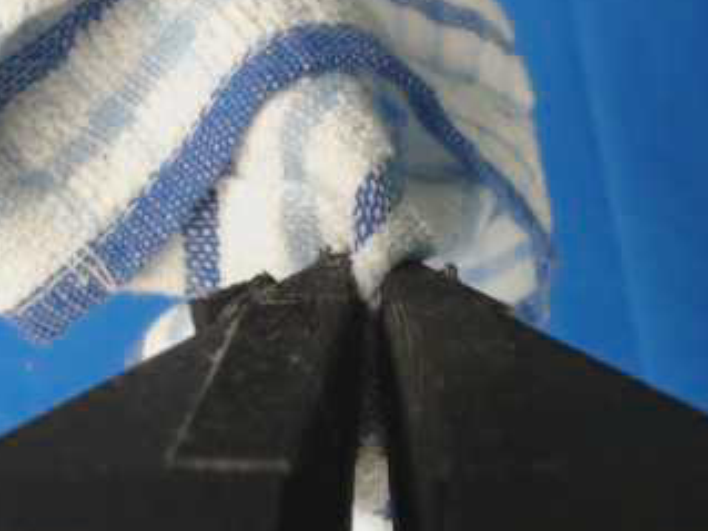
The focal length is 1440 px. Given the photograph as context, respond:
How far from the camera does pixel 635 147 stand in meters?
0.548

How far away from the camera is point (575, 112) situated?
547mm

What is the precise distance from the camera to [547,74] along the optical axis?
0.548 metres

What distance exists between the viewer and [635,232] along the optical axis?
0.542 metres

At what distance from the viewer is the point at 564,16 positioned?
21.77 inches

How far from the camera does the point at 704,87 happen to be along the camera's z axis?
0.555 m
